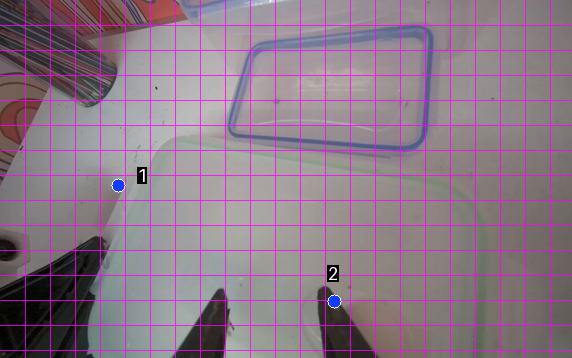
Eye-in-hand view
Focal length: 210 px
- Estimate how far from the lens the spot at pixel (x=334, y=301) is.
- 3.3 inches
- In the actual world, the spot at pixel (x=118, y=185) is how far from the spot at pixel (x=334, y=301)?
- 11.4 inches
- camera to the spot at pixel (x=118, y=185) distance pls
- 10.1 inches
